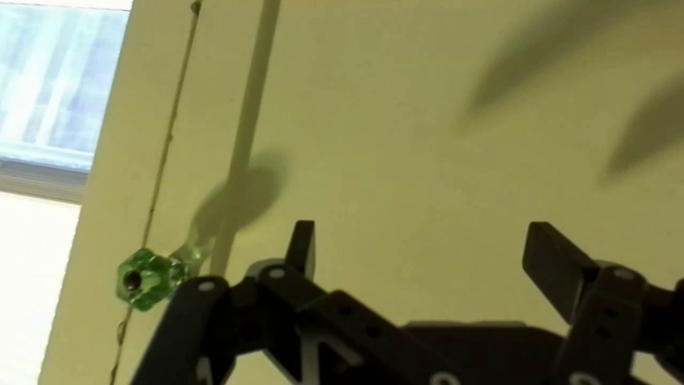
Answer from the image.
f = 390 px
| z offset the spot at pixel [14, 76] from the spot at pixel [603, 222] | 52.1 centimeters |
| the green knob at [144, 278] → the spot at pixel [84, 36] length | 70.2 centimeters |
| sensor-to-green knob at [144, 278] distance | 18.4 centimeters |
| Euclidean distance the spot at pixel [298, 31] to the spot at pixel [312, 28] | 0.8 centimeters |
